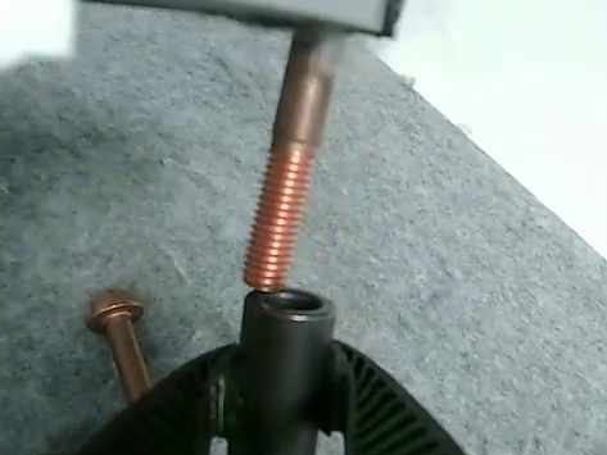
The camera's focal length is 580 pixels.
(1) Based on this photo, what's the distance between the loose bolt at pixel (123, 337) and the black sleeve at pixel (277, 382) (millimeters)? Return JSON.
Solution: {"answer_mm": 111}
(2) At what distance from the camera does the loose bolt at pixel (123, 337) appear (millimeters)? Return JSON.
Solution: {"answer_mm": 207}
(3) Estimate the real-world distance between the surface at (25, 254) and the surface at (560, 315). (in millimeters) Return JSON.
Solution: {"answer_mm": 300}
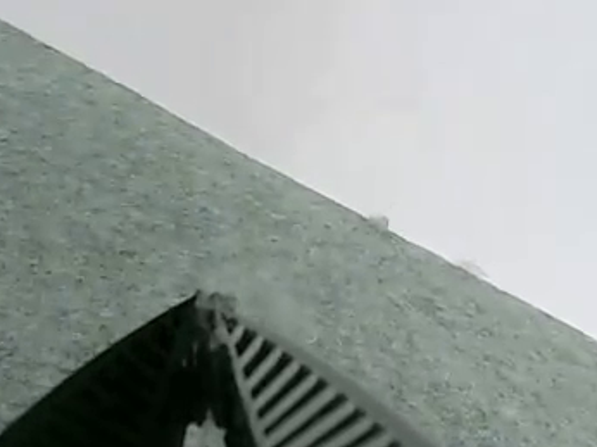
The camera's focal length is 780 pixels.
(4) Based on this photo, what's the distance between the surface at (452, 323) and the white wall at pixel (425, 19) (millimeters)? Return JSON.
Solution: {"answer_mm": 168}
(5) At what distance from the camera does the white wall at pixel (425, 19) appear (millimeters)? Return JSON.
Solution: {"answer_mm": 436}
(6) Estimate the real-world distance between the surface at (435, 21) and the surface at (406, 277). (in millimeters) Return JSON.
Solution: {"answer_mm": 143}
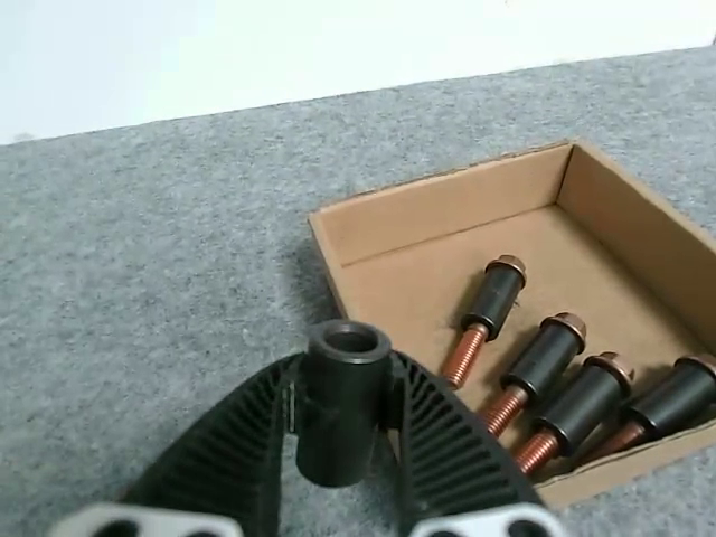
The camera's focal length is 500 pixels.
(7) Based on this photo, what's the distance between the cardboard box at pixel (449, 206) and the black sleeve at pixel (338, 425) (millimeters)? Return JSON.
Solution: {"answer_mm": 177}
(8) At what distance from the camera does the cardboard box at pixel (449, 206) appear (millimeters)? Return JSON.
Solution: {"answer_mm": 271}
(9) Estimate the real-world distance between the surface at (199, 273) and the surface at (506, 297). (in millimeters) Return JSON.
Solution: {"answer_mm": 164}
